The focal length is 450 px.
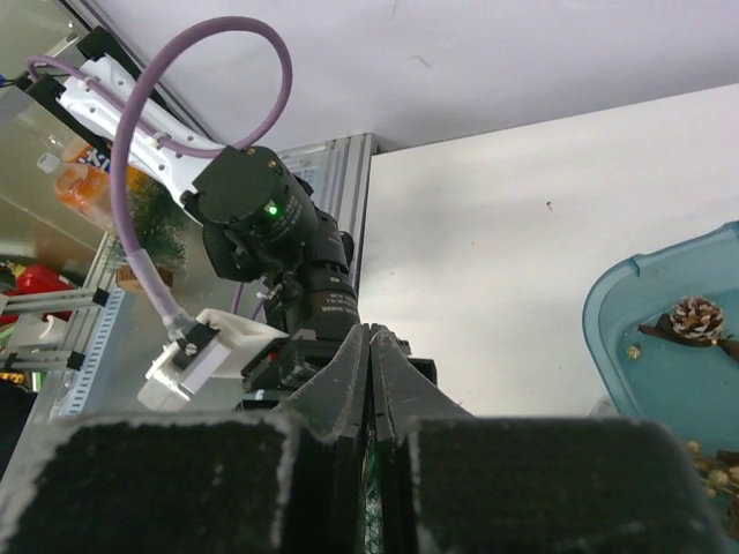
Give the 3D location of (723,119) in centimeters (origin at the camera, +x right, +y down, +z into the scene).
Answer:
(44.7, -20.5, 57.2)

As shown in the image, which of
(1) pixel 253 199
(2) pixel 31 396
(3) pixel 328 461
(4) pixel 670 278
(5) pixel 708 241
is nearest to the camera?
(3) pixel 328 461

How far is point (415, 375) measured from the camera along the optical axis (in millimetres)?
96

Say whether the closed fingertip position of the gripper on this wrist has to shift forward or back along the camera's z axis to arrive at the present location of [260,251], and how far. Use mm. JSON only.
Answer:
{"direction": "forward", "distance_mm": 136}

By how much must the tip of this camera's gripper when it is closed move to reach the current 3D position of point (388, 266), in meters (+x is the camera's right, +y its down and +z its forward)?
(0.021, -0.037, 0.506)

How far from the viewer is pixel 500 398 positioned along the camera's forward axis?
51.6 cm

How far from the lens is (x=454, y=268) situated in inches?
24.22

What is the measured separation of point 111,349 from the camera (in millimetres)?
789

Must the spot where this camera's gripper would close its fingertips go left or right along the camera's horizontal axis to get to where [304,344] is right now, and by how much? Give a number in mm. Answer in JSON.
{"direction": "left", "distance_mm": 37}

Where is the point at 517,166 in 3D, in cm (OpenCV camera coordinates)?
(20.7, -16.3, 65.1)

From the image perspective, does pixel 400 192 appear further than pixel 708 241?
Yes

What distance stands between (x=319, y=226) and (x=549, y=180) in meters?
0.425

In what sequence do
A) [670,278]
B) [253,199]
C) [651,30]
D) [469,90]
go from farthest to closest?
[469,90]
[651,30]
[670,278]
[253,199]

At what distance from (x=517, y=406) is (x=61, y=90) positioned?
56.1cm

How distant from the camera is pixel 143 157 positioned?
381mm

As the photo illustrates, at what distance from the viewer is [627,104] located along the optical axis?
2.225ft

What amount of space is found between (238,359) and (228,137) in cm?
67.7

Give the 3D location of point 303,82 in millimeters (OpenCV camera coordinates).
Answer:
(-113, -312, 712)

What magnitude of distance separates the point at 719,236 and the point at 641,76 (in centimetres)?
32.0

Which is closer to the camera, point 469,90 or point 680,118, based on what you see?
point 680,118

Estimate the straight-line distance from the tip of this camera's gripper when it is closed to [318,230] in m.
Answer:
0.177

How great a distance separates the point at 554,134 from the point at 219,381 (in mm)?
607

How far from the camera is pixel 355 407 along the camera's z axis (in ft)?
0.264

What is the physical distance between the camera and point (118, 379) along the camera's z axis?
0.751 m

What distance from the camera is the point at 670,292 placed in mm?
487

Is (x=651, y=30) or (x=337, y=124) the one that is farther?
(x=337, y=124)

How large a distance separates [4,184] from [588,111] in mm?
1685
